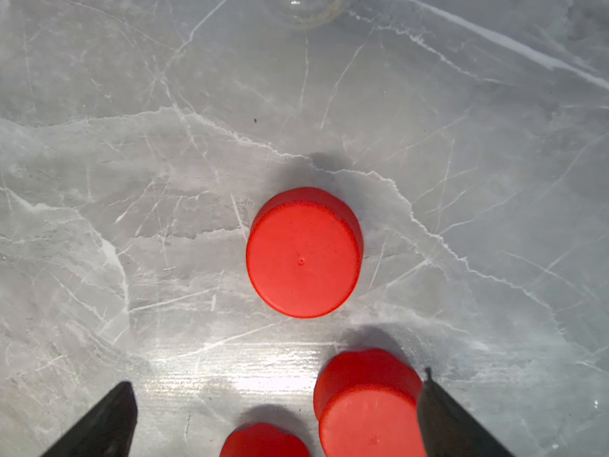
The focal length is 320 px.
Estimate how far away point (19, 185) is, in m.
0.234
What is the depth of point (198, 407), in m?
0.236
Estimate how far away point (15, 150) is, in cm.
23.1
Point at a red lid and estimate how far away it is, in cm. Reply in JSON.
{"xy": [303, 252], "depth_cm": 17.8}
